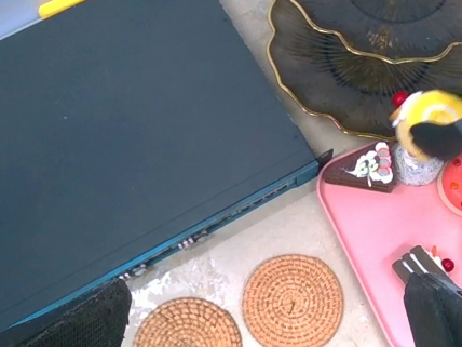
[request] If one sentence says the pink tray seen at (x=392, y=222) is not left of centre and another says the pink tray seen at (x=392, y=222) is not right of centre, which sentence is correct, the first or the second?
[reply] the first
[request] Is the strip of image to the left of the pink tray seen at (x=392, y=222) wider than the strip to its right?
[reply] yes
